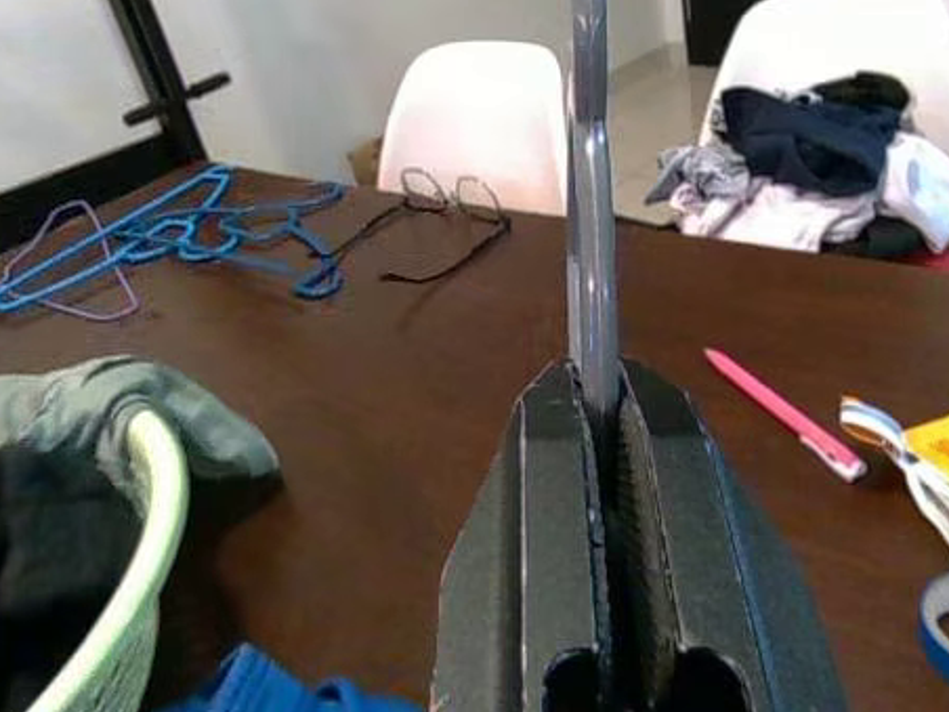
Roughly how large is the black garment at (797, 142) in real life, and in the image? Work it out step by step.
Real span ≈ 19.0 cm
Endpoints: (722, 133), (885, 154)
Span in the image = √((885 − 722)² + (154 − 133)²) = 164 px
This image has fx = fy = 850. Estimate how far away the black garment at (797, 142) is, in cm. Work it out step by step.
Distance = focal length × real span / span in the image = 850 × 19.0 / 164 = 98.5 cm
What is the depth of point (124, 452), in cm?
41.6
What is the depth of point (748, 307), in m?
0.58
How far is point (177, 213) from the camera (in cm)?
93.3
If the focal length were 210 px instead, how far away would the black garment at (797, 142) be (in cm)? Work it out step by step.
Distance = focal length × real span / span in the image = 210 × 19.0 / 164 = 24.3 cm
